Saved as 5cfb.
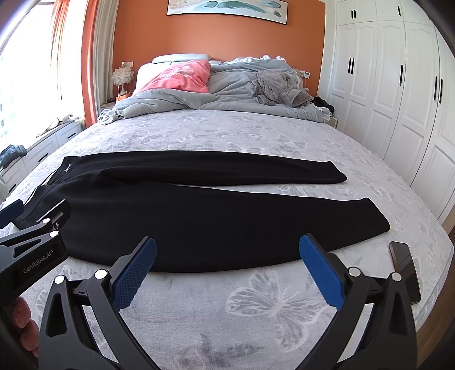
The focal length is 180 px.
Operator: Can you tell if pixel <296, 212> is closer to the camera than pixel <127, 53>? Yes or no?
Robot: yes
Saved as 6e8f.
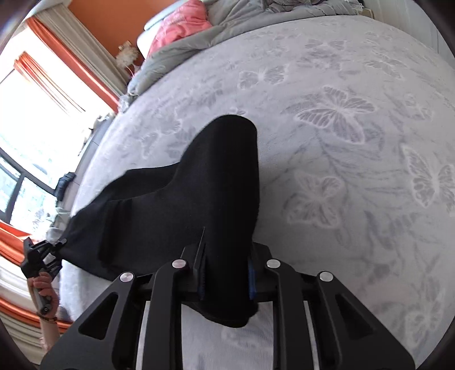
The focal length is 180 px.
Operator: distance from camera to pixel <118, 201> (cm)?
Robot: 28.2cm
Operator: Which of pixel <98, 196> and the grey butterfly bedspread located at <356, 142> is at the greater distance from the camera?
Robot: pixel <98, 196>
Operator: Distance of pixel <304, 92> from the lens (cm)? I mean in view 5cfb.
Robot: 113.5cm
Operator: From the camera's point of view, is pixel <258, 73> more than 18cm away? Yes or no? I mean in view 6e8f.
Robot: yes
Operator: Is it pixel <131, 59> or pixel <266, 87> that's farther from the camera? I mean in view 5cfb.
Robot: pixel <131, 59>
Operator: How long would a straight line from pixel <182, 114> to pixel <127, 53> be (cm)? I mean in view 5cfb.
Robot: 169.2cm
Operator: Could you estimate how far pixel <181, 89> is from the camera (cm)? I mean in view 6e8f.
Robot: 51.8cm
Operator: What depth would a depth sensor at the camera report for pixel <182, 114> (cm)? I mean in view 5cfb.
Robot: 94.6cm
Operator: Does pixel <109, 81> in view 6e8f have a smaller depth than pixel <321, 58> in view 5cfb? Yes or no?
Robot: yes
